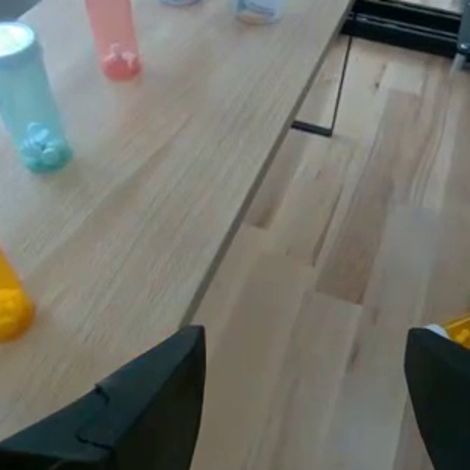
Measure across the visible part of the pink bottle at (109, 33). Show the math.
Actual size ≈ 2.3 cm
Endpoints: (94, 36), (134, 30)
Size in pixels = √((134 - 94)² + (36 - 30)²) = 40 px
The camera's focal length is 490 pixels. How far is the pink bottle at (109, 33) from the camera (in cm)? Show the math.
Distance = focal length × actual size / size in pixels = 490 × 2.3 / 40 = 28.2 cm
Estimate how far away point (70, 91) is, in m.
0.28
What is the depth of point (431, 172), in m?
0.47
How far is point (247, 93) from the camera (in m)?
0.29
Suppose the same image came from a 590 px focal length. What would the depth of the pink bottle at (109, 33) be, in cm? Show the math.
Distance = focal length × actual size / size in pixels = 590 × 2.3 / 40 = 33.9 cm
